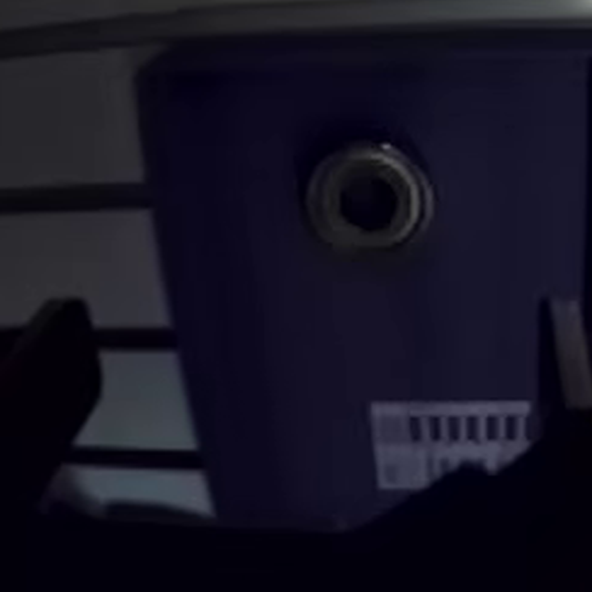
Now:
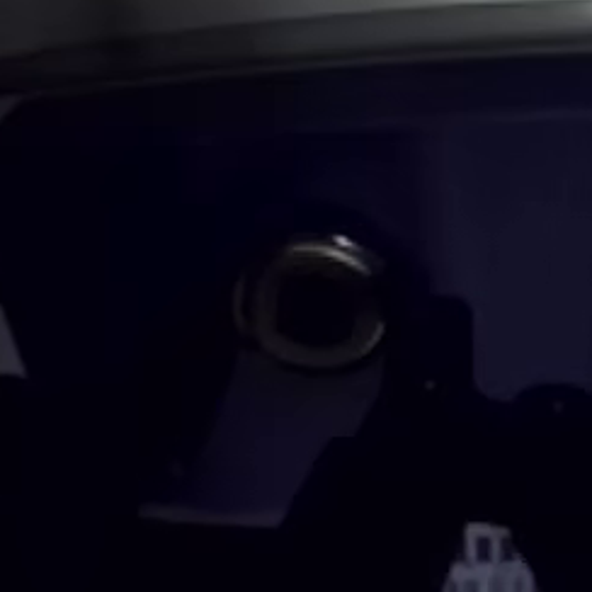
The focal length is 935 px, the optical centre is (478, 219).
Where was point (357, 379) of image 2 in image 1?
[400, 270]
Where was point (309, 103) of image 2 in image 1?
[383, 50]
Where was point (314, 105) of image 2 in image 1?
[386, 52]
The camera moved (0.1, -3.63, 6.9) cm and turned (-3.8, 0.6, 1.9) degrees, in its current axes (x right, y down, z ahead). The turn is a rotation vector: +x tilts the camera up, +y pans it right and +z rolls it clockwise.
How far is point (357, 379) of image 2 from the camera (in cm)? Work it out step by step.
In image 1: (400, 270)
Lens distortion: small
With the camera's turn undone = (400, 270) rotated by (3.8, -0.6, -1.9) degrees = (391, 211)
Parallax in y = 211 - 379 = -168 px
Pixels from centre = 211 - 219 = -8 px
Depth = (focal length · move down - pixels from centre · move ahead) / parallax = (935 · (-3.63) - (-8) · 6.9) / (-168) = (-3394.05 - (-55.2)) / (-168) = -3338.85 / (-168) = 19.9 cm
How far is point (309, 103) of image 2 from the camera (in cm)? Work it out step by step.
In image 1: (383, 50)
Lens distortion: small
With the camera's turn undone = (383, 50) rotated by (3.8, -0.6, -1.9) degrees = (365, -12)
Parallax in y = -12 - 103 = -115 px
Pixels from centre = -12 - 219 = -231 px
Depth = (focal length · move down - pixels from centre · move ahead) / parallax = (935 · (-3.63) - (-231) · 6.9) / (-115) = (-3394.05 - (-1593.9)) / (-115) = -1800.15 / (-115) = 15.7 cm
